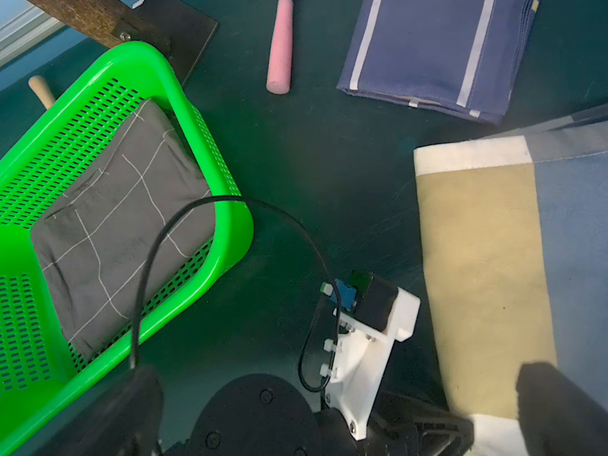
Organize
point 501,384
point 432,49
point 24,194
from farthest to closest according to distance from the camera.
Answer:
1. point 24,194
2. point 432,49
3. point 501,384

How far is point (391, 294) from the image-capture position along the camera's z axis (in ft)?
0.845

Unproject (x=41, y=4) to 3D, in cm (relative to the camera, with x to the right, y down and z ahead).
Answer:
(-26.0, -20.9, 37.7)

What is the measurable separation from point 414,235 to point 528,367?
0.852 feet

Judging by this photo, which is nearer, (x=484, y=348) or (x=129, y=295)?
(x=484, y=348)

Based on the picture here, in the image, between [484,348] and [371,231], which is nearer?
[484,348]

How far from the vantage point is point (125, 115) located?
1.524 feet

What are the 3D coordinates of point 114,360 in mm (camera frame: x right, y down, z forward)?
(-170, 109, 374)

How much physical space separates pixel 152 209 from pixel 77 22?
20.3cm

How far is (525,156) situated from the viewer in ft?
1.004

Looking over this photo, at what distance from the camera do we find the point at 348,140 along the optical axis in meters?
0.379

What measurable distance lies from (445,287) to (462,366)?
0.059 meters

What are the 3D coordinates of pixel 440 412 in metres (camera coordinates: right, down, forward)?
(0.102, 0.126, 0.293)

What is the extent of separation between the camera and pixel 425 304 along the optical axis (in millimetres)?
336

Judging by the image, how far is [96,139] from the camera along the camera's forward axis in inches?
18.60

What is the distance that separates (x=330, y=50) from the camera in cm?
39.6

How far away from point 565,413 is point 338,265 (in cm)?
29.9

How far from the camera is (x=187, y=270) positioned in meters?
0.437

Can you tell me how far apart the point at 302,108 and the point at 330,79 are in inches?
1.63

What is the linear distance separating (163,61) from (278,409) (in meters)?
0.328

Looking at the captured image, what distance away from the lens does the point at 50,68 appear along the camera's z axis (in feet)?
1.975

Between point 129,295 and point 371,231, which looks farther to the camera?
point 129,295

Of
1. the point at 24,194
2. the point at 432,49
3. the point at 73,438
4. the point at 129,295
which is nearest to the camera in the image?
the point at 73,438
